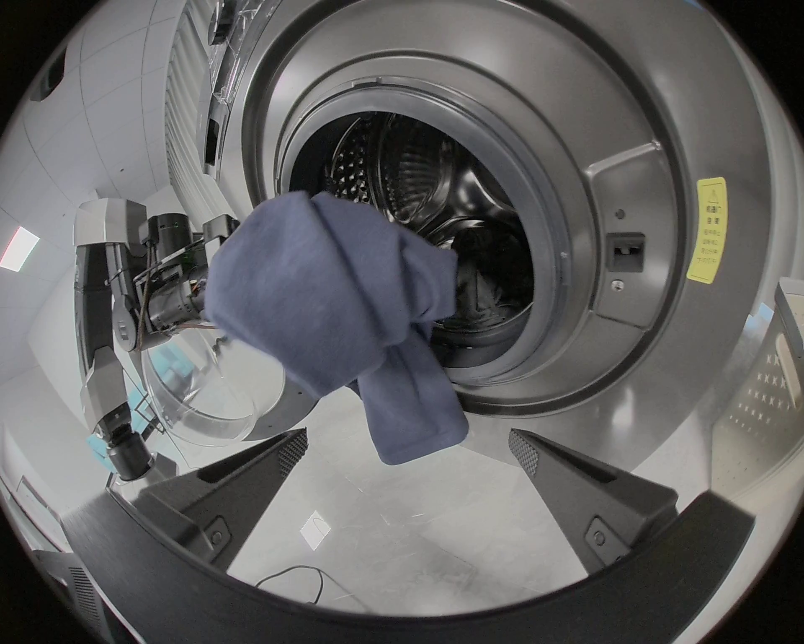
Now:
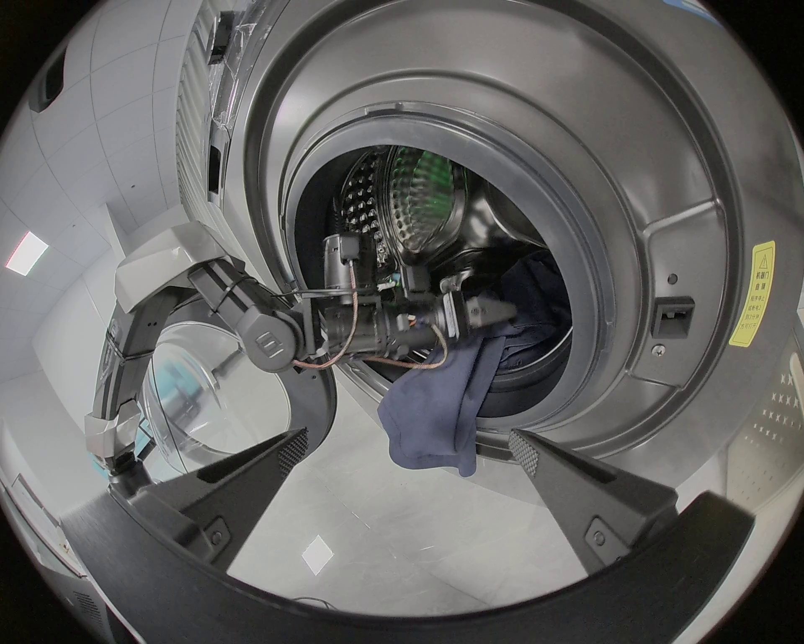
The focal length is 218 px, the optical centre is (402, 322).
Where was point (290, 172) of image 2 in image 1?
[286, 139]
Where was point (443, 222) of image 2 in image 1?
[431, 193]
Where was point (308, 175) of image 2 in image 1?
[302, 141]
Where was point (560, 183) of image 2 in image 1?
[510, 136]
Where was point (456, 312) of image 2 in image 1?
moved
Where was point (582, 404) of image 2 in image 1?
[552, 347]
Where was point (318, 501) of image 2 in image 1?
[313, 468]
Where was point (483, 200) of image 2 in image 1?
[469, 173]
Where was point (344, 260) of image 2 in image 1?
moved
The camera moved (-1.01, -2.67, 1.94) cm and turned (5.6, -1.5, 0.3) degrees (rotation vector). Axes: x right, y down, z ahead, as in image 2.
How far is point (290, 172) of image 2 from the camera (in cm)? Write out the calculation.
Same point in image 1: (286, 139)
Lens distortion: too large to triangulate
Depth by eye ≈ 15.1 cm
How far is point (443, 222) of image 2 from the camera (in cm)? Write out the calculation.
Same point in image 1: (431, 193)
Lens distortion: too large to triangulate
Depth by eye ≈ 40.6 cm
